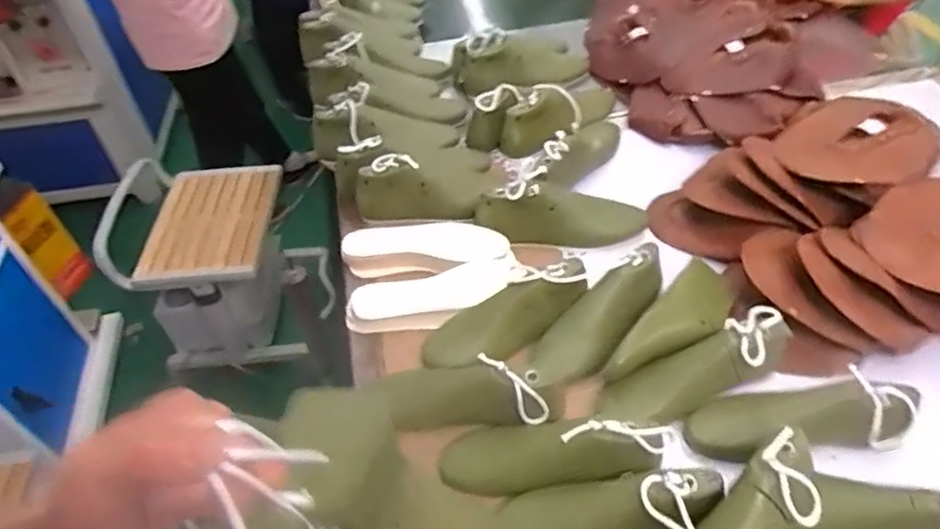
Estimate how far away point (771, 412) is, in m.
0.680
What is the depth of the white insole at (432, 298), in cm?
87.8
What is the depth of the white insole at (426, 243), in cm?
93.6
